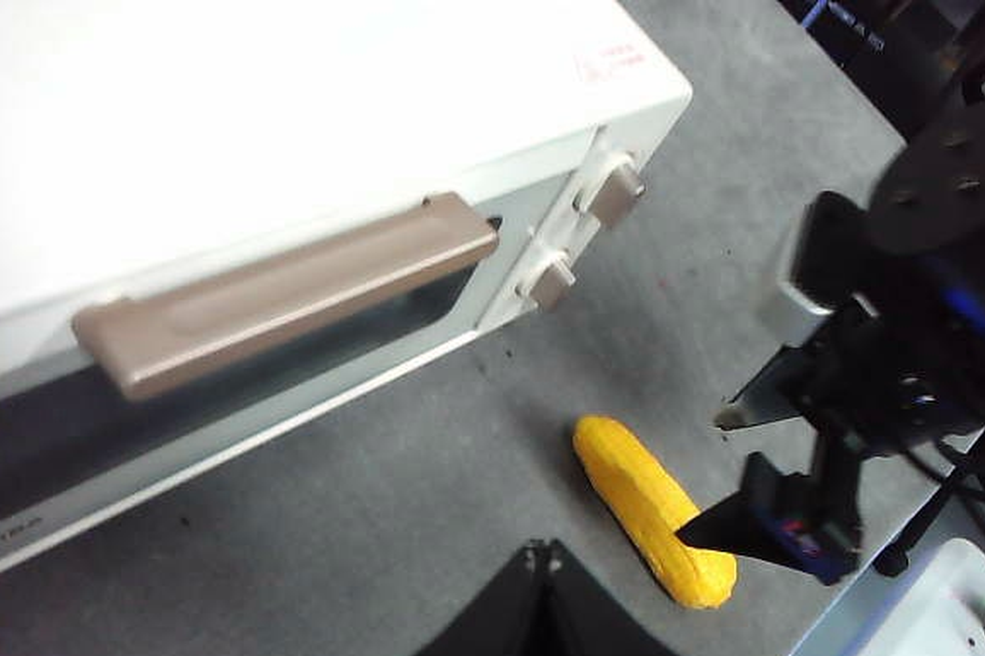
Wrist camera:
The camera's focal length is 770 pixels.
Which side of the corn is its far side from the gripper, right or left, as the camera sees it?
right
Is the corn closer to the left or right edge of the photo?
right
